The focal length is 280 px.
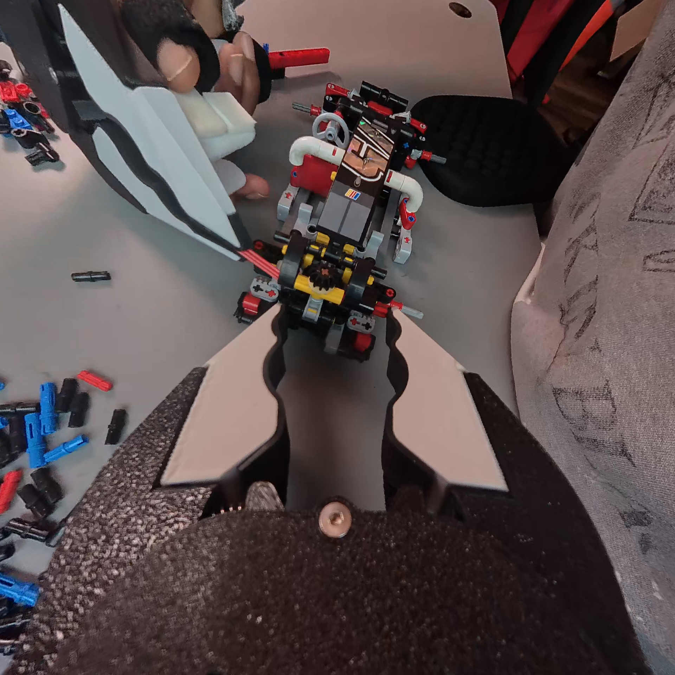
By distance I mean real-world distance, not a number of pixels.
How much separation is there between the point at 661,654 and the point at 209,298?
313mm

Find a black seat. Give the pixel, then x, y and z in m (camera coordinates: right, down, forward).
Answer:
(486, 153), at (0.135, -0.167, 0.257)

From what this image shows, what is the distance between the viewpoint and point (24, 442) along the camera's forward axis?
124 millimetres

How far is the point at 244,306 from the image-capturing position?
0.15 metres

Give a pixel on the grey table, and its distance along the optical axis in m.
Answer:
(109, 321), 0.154 m

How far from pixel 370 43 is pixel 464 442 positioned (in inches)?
16.89

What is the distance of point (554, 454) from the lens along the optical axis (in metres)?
0.17

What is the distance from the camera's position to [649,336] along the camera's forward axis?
121 millimetres

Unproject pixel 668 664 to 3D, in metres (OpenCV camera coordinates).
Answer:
(0.175, 0.173, 0.150)

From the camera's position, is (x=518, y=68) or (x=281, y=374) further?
(x=518, y=68)

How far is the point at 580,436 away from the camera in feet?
0.52

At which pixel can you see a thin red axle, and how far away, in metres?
(261, 263), 0.136 metres

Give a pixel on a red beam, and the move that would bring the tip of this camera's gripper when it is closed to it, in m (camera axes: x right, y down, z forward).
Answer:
[297, 58], offset (-0.035, -0.235, 0.100)

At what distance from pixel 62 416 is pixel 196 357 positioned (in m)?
0.06

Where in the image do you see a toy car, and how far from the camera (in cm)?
[347,219], 13.5 cm

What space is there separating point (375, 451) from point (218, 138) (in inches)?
7.01

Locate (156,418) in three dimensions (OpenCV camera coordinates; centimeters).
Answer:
(-4.8, 2.2, 7.5)

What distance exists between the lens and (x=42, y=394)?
131 mm

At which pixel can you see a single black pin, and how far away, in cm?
(90,276), 15.4 cm

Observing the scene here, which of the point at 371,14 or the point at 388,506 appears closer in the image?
the point at 388,506

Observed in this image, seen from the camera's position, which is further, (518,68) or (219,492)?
(518,68)

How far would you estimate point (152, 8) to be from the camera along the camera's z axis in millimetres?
107

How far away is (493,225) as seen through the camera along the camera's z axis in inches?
10.04
